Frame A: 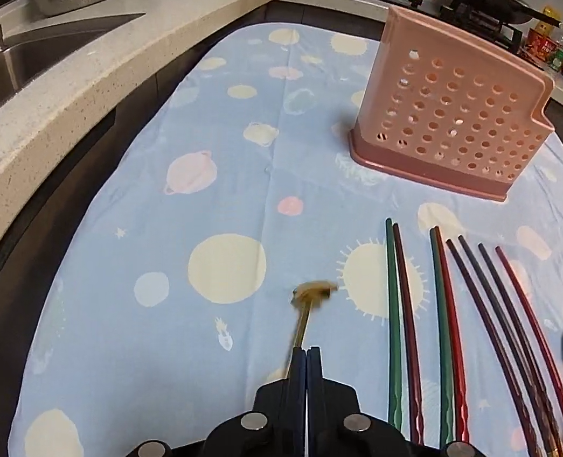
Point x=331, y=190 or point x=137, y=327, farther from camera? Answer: point x=331, y=190
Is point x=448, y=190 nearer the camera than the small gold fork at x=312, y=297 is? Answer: No
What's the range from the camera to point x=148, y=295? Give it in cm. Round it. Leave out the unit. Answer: 19
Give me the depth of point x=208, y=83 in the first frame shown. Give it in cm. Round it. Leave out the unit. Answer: 37
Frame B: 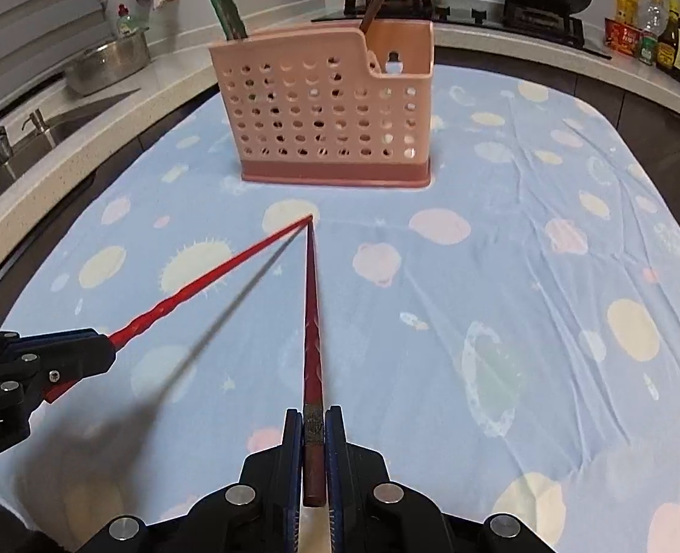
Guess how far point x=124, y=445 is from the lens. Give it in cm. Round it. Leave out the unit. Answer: 18
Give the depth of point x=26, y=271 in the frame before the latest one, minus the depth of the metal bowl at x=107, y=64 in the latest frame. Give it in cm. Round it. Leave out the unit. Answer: -48
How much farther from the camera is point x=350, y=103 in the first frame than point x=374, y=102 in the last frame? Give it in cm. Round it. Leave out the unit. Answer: 9
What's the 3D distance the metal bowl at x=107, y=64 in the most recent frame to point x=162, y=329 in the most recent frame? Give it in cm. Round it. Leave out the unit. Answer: 86
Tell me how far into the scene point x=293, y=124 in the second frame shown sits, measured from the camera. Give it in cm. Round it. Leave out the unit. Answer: 31
